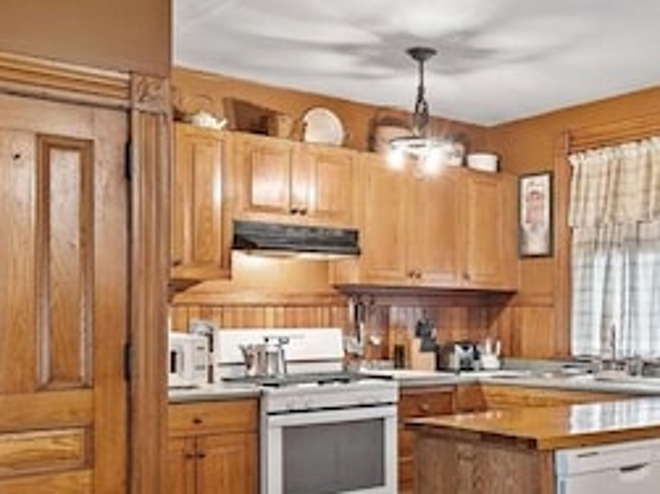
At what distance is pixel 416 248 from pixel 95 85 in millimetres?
2661

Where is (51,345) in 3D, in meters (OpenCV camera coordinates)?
(-1.03, 0.39, 3.66)

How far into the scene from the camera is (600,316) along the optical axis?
565cm

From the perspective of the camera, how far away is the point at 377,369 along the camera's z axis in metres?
5.93

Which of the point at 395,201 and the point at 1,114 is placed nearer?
the point at 1,114

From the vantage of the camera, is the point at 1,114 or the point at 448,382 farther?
the point at 448,382

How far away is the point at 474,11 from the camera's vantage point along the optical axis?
4207 millimetres

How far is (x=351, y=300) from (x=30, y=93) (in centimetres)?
276

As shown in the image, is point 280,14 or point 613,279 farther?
point 613,279

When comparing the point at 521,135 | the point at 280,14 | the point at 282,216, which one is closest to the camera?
the point at 280,14

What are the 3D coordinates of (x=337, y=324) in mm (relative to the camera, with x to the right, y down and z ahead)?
(69, 508, 5896)

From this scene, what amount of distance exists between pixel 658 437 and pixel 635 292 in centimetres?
272

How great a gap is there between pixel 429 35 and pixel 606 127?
1693mm

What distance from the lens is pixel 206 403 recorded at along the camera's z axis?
4585 mm

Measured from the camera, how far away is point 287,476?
4669 mm

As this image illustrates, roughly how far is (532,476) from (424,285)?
333 cm

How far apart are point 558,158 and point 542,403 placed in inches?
70.5

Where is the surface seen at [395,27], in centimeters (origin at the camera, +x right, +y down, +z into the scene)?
(34, -105, 447)

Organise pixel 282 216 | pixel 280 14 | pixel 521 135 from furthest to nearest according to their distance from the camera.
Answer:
pixel 521 135
pixel 282 216
pixel 280 14

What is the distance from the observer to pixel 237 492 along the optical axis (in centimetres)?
461

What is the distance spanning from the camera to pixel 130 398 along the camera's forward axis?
12.4 ft

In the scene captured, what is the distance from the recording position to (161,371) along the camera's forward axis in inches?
151

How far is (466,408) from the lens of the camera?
5.54m
